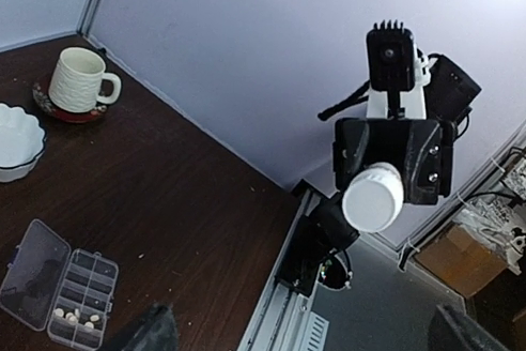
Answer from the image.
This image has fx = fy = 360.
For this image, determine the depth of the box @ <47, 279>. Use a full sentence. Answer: The box @ <47, 279> is at a depth of 0.337 m.
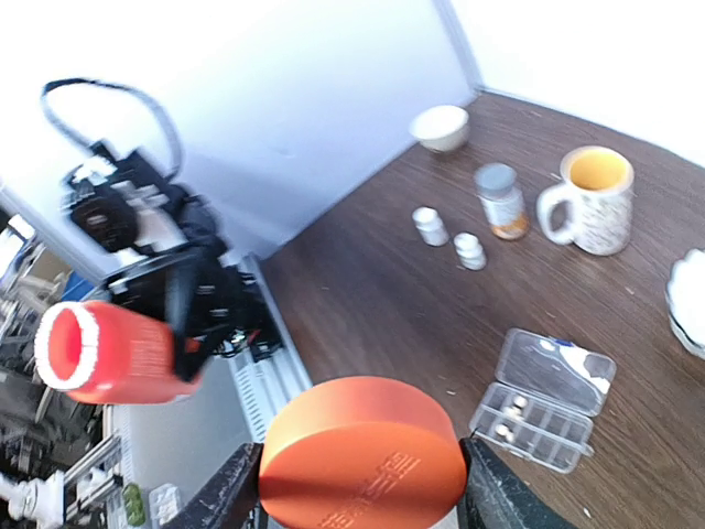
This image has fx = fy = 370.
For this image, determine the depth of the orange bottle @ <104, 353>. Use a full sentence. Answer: The orange bottle @ <104, 353> is at a depth of 0.138 m.
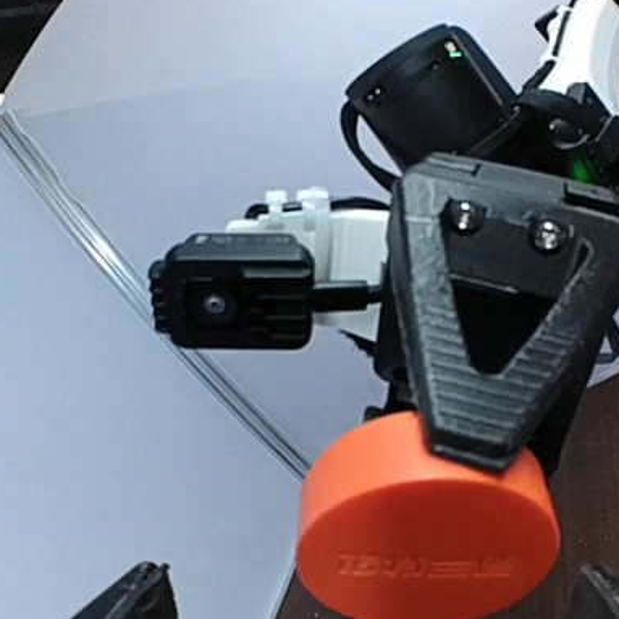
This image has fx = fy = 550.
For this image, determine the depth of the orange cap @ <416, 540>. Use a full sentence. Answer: The orange cap @ <416, 540> is at a depth of 0.090 m.
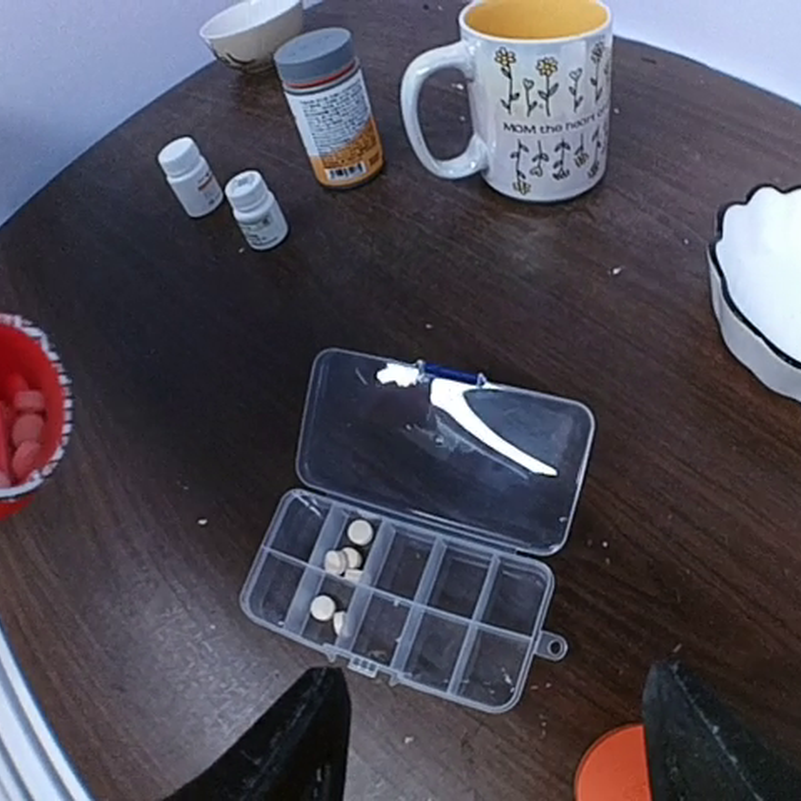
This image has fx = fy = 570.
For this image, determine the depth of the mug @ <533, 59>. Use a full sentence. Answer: The mug @ <533, 59> is at a depth of 0.257 m.
